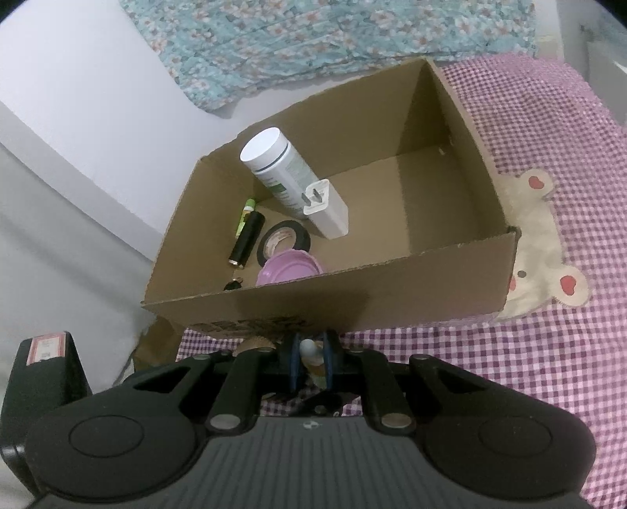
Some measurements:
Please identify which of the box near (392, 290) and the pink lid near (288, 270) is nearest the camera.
The box.

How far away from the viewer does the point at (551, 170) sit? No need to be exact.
208 millimetres.

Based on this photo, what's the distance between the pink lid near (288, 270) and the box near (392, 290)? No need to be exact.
146 millimetres.

